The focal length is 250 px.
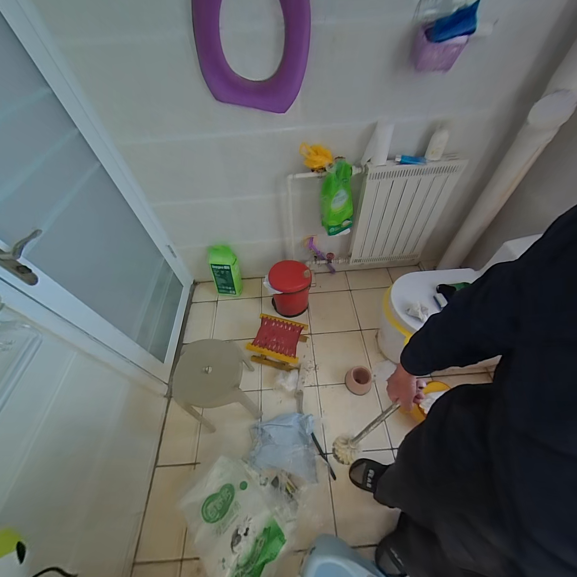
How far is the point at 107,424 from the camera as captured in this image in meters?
1.02

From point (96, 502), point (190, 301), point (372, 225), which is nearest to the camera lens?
point (96, 502)

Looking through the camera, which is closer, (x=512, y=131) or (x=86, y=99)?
(x=86, y=99)

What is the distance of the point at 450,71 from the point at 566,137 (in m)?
0.55

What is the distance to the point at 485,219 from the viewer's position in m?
1.30

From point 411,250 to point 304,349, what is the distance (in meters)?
0.90

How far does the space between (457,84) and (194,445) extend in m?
1.87

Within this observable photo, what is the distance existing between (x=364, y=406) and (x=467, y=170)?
1.25 meters

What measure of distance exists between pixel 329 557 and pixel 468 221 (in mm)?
1623

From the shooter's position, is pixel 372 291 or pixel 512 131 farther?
pixel 372 291

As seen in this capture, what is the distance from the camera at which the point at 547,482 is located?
0.19 meters

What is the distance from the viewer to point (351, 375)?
123.1cm

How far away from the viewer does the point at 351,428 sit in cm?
116.4

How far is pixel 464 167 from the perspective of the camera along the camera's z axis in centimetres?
115.6

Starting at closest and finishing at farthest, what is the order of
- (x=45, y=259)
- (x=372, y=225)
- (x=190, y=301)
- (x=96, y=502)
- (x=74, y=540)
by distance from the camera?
(x=74, y=540) < (x=96, y=502) < (x=45, y=259) < (x=372, y=225) < (x=190, y=301)

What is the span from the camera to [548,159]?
1.05 meters

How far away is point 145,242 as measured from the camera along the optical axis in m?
1.25

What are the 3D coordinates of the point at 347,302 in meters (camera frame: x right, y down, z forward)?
(0.380, 0.089, 1.589)

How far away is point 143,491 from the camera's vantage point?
3.398 ft

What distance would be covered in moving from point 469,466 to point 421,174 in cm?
118.1

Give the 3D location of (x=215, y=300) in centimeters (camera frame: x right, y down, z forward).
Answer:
(-48.0, 7.9, 162.4)

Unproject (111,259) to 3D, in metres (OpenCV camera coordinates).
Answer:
(-0.874, -0.146, 1.216)

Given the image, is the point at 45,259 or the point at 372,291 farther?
the point at 372,291
